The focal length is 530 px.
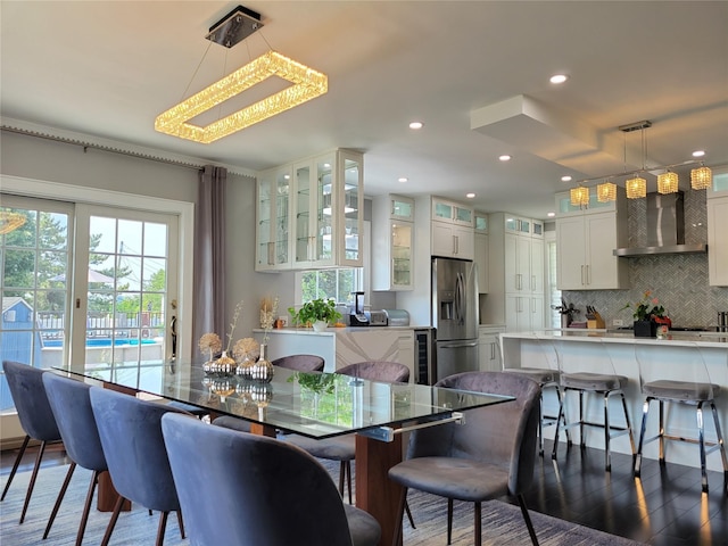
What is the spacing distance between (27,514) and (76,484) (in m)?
0.53

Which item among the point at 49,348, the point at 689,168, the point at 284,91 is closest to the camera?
the point at 284,91

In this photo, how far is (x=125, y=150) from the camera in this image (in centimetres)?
473

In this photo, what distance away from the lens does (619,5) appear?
8.38ft

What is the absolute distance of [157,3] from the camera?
2549 mm

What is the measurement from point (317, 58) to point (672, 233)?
16.5ft

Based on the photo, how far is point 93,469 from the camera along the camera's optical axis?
85.3 inches

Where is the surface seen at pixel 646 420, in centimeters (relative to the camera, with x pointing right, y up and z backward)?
(203, -106, -383)

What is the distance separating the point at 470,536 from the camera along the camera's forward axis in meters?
2.52

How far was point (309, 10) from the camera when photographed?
2.61 m

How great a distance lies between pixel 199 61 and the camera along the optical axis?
316 centimetres

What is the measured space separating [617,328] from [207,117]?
5445 millimetres

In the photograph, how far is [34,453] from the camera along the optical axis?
395 centimetres

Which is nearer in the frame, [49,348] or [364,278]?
[49,348]

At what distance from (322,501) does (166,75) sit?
118 inches

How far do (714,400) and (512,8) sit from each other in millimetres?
2824

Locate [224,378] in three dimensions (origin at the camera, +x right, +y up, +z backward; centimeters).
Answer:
(-70, -53, -266)

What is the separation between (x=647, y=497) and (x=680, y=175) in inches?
165

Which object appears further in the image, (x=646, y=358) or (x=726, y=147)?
(x=726, y=147)

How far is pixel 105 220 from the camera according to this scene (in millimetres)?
4742

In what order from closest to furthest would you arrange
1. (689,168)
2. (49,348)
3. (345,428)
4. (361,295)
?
1. (345,428)
2. (49,348)
3. (689,168)
4. (361,295)

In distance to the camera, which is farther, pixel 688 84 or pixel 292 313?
pixel 292 313

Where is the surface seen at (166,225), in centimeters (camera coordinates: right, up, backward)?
(-189, 45, -511)
